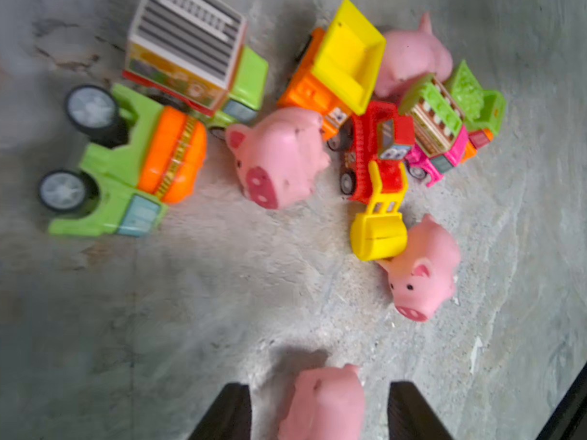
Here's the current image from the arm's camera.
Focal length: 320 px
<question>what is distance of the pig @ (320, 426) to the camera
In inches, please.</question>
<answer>4.8 inches</answer>
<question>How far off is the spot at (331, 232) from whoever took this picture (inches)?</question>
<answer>6.3 inches</answer>
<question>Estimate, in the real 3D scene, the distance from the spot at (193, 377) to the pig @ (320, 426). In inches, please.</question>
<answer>2.0 inches</answer>
